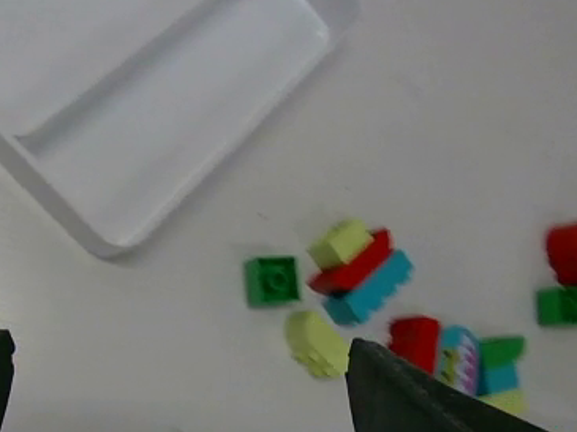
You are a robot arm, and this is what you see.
Q1. which direction should the gripper slide sideways so it gets farther from the yellow-green brick at [346, 241]?
A1. left

Q2. Horizontally in the image, which side of the white tray at [111, 37] is the gripper on?
A2. right

Q3. With the green lego at [272, 277] as the goal, is the required motion of the white tray at [111, 37] to the left or to the right in the image?
A3. right

Q4. If the robot picked up the white tray at [111, 37] and carried it over to the green lego at [272, 277], would it move up or down in the image?
A4. down

Q5. To get the yellow-green brick at [346, 241] to the white tray at [111, 37], which way does it have to go in the frame: down or up?
A5. up

Q6. Would going 340mm forward leave the gripper's fingertips short of the green lego at [272, 277]? (yes/no)
A6. no

